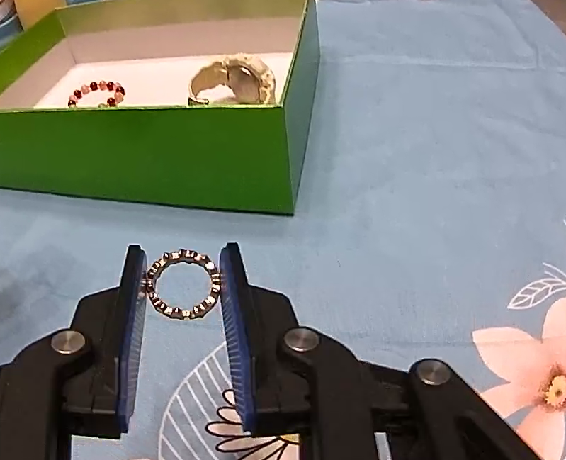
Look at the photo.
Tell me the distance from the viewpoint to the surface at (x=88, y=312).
9.1 centimetres.
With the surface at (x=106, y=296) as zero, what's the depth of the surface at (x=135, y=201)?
17.2 centimetres.
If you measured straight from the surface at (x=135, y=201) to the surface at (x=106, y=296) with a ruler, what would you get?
18.3 centimetres.
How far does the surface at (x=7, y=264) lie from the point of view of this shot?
23.9 centimetres.
